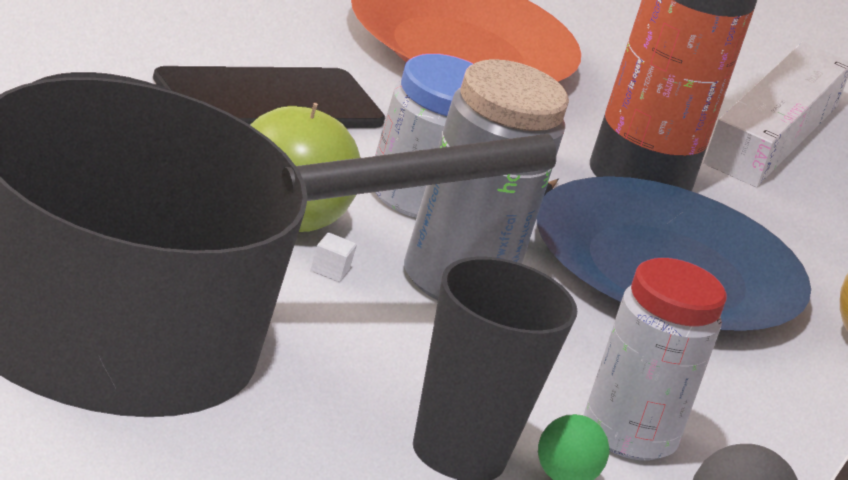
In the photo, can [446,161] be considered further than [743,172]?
No

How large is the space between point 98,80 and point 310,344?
208mm

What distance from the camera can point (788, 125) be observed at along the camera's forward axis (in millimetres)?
2469

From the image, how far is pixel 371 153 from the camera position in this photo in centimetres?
234.5

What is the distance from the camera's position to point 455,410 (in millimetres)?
1987

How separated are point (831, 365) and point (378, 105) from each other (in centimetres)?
38.4

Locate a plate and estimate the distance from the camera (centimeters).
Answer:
[473, 31], 255.0 centimeters

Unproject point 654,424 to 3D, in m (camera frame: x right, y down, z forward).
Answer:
(0.140, 0.112, 2.066)

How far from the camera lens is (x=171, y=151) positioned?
2.105 m

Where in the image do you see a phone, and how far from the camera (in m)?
(275, 91), 2.369 m

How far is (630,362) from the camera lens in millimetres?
2052

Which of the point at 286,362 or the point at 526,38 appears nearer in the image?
the point at 286,362

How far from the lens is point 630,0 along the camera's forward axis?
268.6 centimetres

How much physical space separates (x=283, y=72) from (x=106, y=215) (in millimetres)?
306

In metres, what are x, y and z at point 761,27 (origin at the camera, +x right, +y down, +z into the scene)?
(0.268, -0.169, 2.708)

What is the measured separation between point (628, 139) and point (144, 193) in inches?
16.05

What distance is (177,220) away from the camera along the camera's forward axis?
212.3 centimetres

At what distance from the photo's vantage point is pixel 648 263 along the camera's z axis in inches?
81.14

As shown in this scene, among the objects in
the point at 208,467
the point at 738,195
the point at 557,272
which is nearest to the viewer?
the point at 208,467
